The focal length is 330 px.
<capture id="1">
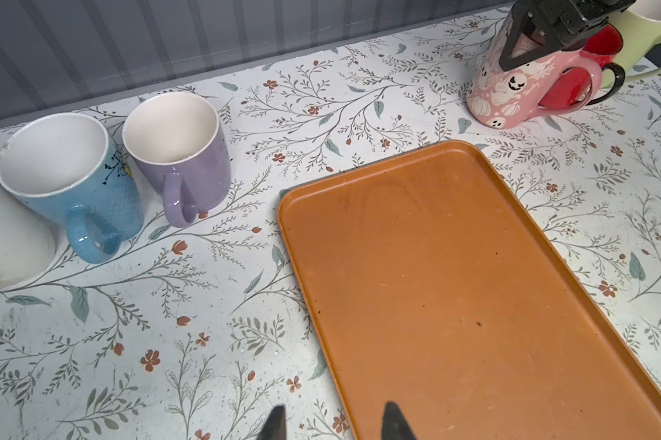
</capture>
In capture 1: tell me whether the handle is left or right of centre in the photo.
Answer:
left
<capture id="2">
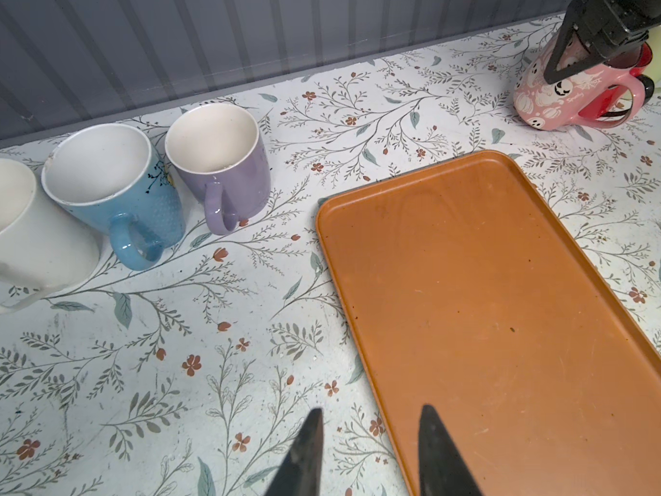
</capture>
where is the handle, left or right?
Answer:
left
